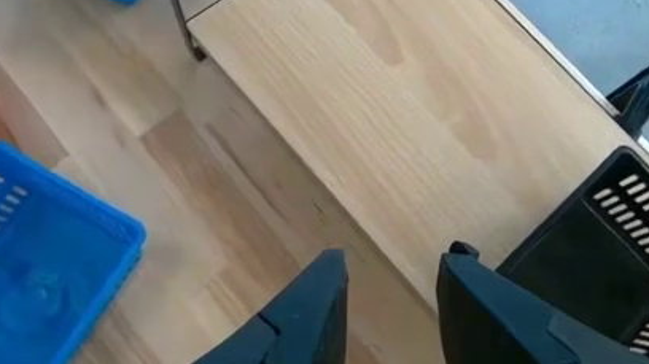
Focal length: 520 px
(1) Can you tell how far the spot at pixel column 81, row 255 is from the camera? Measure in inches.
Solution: Roughly 14.3 inches.
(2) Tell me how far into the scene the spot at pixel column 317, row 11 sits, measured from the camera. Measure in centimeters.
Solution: Depth: 37.9 centimeters.
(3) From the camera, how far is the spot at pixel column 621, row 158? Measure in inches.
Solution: 12.1 inches or so.
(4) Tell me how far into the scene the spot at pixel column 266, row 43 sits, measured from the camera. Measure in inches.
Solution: Looks like 14.5 inches.
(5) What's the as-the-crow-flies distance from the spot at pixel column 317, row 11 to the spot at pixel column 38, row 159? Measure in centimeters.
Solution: About 22.9 centimeters apart.
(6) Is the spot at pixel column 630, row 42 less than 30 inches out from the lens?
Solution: No
